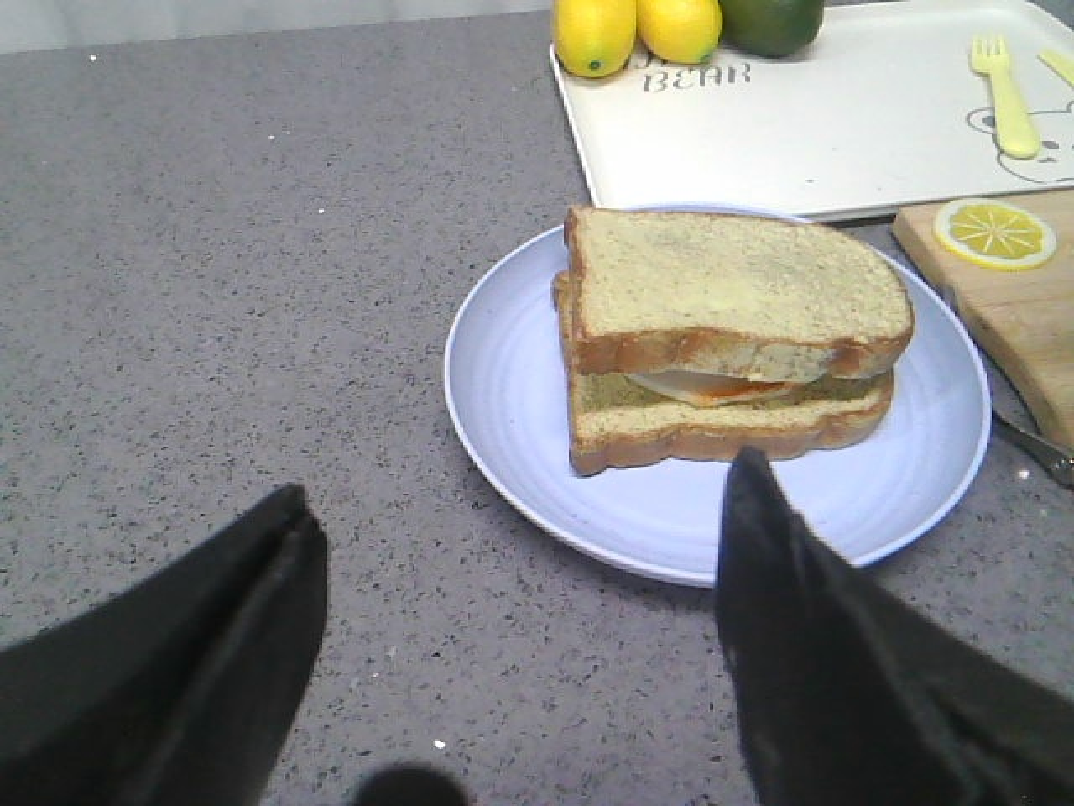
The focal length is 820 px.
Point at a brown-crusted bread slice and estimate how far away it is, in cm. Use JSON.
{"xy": [755, 298], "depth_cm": 33.4}
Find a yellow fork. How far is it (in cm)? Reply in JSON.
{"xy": [990, 59], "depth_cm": 57.9}
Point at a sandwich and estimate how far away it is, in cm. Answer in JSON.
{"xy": [717, 334], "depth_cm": 31.3}
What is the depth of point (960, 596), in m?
0.30
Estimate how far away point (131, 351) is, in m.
0.42
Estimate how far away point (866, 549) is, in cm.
29.1
